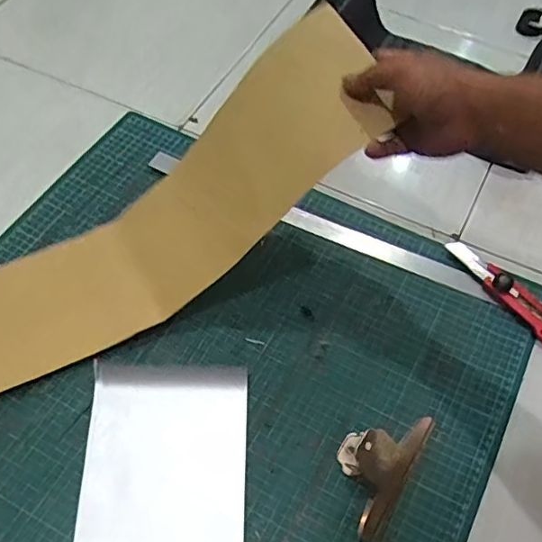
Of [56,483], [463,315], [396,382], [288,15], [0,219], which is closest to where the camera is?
[56,483]

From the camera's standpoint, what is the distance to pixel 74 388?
52.1 centimetres

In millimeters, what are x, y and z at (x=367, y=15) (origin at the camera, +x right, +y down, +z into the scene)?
(138, -354, 813)

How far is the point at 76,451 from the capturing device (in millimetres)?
485

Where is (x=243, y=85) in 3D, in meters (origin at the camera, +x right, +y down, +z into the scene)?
(-0.026, -0.175, 0.548)

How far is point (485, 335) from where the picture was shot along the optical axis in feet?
1.895

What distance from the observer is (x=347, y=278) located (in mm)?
616

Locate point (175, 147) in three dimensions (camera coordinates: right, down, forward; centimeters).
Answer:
(-12.4, -15.5, 71.8)

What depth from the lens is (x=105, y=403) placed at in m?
0.500

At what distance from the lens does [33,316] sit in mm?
544

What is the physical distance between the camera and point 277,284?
1.977 feet

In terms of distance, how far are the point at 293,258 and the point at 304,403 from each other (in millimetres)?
180

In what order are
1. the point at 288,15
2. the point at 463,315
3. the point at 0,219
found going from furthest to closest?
the point at 288,15
the point at 0,219
the point at 463,315

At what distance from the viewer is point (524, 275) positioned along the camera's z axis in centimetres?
63.2

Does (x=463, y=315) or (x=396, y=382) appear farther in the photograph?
(x=463, y=315)

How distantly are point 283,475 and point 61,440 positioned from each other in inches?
8.53

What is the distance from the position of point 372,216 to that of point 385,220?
1.8cm

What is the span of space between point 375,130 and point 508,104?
0.376 feet

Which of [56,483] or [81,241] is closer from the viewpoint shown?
[56,483]

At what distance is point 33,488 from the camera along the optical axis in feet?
1.510

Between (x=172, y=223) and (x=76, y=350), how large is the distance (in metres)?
0.163

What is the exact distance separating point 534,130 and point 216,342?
1.126ft
